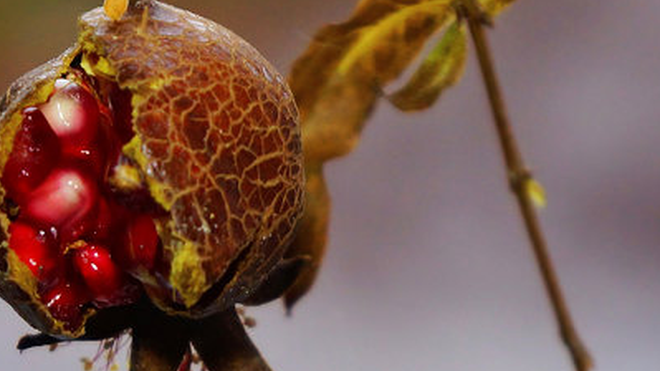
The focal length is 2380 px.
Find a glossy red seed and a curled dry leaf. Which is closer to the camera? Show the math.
Glossy red seed: pixel (28, 156), depth ≈ 29.4 cm
Curled dry leaf: pixel (354, 93), depth ≈ 34.5 cm
Depths: 29.4 < 34.5
Closer to the camera: glossy red seed
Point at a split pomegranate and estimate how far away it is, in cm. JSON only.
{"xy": [146, 209], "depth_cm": 29.2}
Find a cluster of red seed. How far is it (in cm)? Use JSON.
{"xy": [78, 201], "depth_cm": 29.2}
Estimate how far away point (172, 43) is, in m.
0.293
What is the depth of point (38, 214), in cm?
29.2
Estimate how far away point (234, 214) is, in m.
0.290
